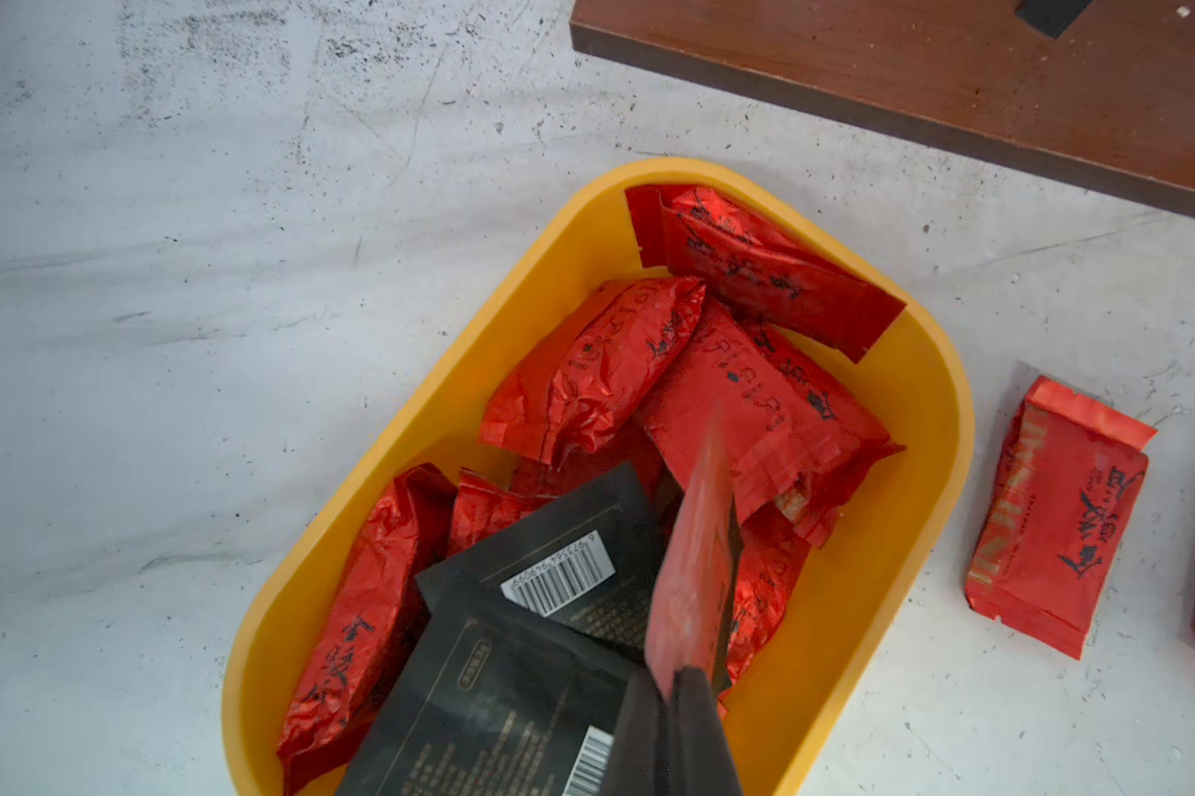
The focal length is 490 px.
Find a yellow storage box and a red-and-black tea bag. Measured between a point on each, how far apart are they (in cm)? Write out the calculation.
Yellow storage box: at (789, 696), depth ≈ 16.3 cm
Red-and-black tea bag: at (707, 238), depth ≈ 17.4 cm
Offset in the image plane ≈ 15.0 cm
Depth offset = 17.4 - 16.3 = 1.1 cm
Distance = √(offset in the image plane² + depth offset²) = √(15.0² + 1.1²) = 15.0 cm
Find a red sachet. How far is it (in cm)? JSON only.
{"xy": [376, 619], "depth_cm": 15.1}
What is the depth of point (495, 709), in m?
0.148
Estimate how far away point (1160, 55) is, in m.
0.251
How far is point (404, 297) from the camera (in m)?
0.232
